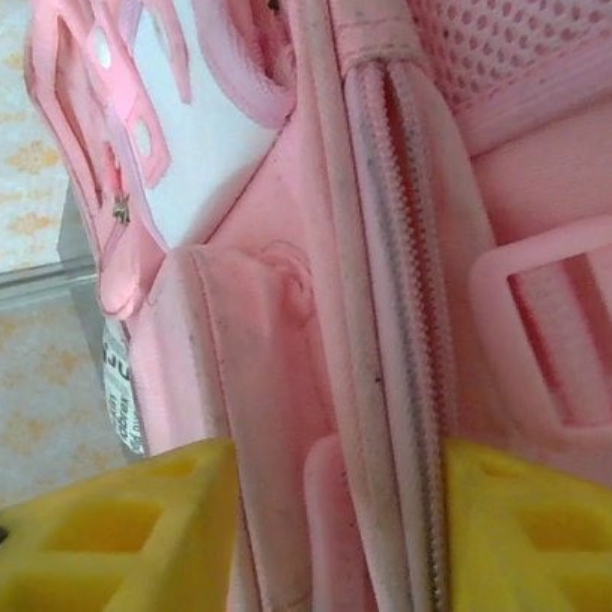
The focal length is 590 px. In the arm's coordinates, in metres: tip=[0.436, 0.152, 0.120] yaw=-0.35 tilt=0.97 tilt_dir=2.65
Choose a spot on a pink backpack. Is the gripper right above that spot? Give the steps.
Pink backpack: pixel (432, 164)
Spot straight below the gripper: (352, 461)
Gap right in the picture ~ -0.005 m, ignoring height (the point only appears right of the landing spot because of the viewpoint)
Gap up in the picture ~ 0.046 m
Picture right, in the arm's axes = (cos(yaw), sin(yaw)) = (cos(-0.35), sin(-0.35)) = (0.939, -0.343)
Picture up, in the arm's axes = (-sin(yaw), cos(yaw)) = (0.343, 0.939)
Move = gap right * picture right + gap up * picture up = -0.005 * (0.939, -0.343) + 0.046 * (0.343, 0.939) = (0.011, 0.045) m
Target = tip + move = (0.436, 0.152) + (0.011, 0.045) = (0.447, 0.197) m
Length of the move = sqrt(0.011**2 + 0.045**2) = 0.046 m
Lined up (within 0.02 m)? 0.046 >= 0.02, so no
